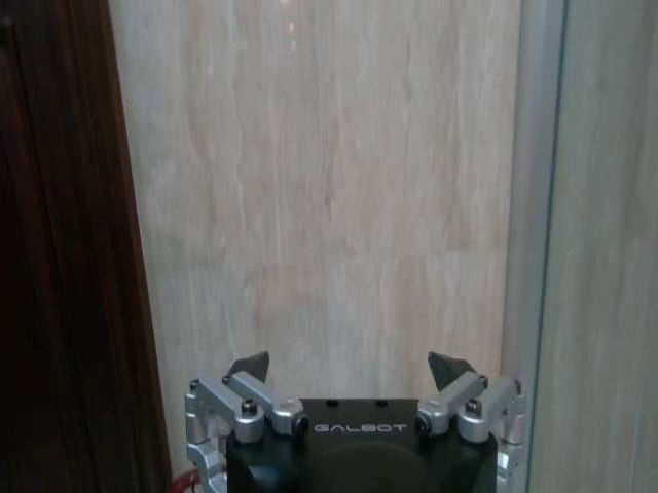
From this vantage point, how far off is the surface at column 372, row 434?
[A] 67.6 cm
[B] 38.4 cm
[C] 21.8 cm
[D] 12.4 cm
D
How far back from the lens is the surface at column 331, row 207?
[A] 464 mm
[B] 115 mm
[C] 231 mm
A
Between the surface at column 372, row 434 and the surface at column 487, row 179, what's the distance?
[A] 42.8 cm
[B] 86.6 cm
A
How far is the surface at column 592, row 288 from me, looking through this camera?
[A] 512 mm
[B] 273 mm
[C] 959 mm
A
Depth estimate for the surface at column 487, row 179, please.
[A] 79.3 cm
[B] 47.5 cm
B
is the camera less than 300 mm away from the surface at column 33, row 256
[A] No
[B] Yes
A
